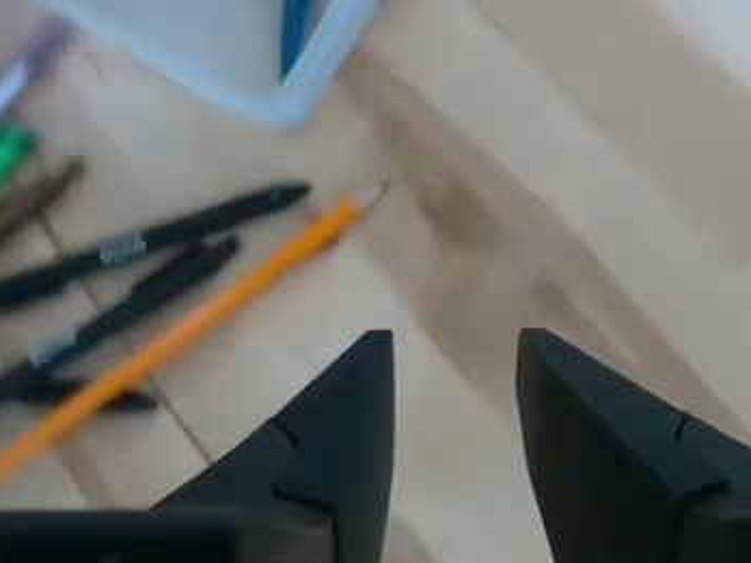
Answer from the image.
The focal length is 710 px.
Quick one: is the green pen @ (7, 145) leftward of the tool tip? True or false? True
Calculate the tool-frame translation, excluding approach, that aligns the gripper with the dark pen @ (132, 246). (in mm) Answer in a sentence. The in-plane displacement from the gripper axis to the dark pen @ (132, 246) amounts to 109 mm to the left and 33 mm down.
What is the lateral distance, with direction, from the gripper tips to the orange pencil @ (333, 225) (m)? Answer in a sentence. The TCP must translate sideways to align with the orange pencil @ (333, 225), by 0.036 m to the left.
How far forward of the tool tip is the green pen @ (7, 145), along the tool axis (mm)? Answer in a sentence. Counting only the direction the gripper points, the green pen @ (7, 145) is ahead of the jaw tips by 172 mm.
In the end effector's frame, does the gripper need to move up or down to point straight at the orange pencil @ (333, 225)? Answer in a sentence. To aim directly at the orange pencil @ (333, 225), the end effector must shift, in its own frame, down.
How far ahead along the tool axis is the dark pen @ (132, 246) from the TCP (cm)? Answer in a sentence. The approach-axis offset between the TCP and the dark pen @ (132, 246) is 14.2 cm.
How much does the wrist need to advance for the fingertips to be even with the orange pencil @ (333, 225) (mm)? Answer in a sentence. The axial distance from the jaws to the orange pencil @ (333, 225) is 135 mm.
